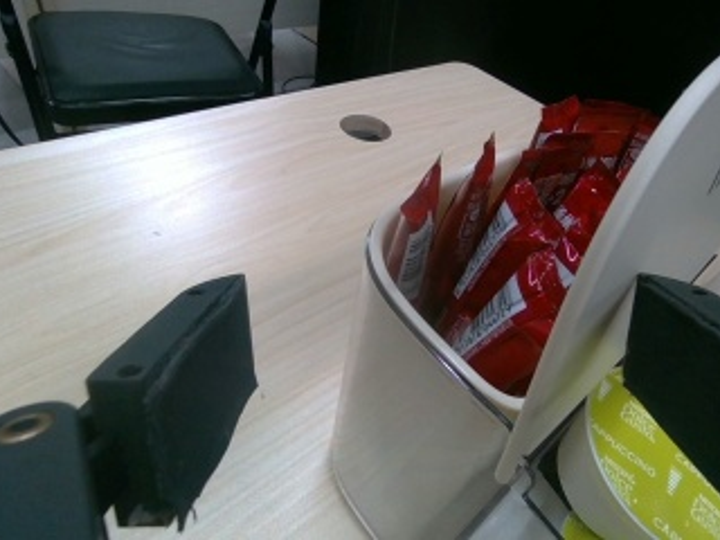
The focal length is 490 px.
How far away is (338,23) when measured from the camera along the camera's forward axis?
1.511 m

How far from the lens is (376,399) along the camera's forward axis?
155mm

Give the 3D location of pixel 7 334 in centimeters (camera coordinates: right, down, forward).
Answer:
(-17.7, 3.2, 25.6)

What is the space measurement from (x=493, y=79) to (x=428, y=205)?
21.72 inches

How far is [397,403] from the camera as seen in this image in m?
0.145

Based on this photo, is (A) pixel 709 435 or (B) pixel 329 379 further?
(B) pixel 329 379

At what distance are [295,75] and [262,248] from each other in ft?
5.273

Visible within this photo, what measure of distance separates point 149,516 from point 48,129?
1048 millimetres

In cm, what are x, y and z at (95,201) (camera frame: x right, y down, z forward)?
(-17.5, -4.6, 33.5)

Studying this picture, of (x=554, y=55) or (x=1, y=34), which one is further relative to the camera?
(x=1, y=34)

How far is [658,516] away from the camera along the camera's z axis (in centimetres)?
11.7

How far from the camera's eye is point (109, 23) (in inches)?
42.02

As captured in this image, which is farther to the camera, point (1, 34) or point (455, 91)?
point (1, 34)

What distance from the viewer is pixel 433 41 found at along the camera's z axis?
1.337 meters

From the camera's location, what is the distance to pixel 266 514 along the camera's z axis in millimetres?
213

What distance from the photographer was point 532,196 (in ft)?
0.451

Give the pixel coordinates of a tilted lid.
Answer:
(689, 169)

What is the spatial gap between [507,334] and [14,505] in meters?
0.105
